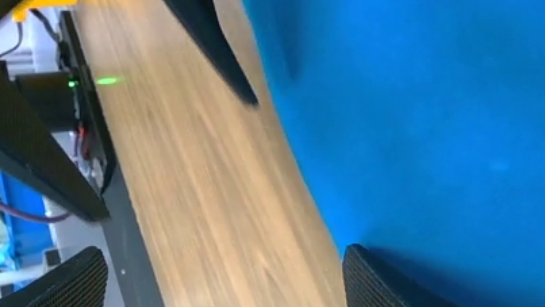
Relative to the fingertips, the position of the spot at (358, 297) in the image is lower.
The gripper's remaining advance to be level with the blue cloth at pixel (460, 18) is 26 mm.
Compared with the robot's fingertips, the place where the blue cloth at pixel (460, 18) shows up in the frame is higher.
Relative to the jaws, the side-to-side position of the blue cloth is 55 mm right.
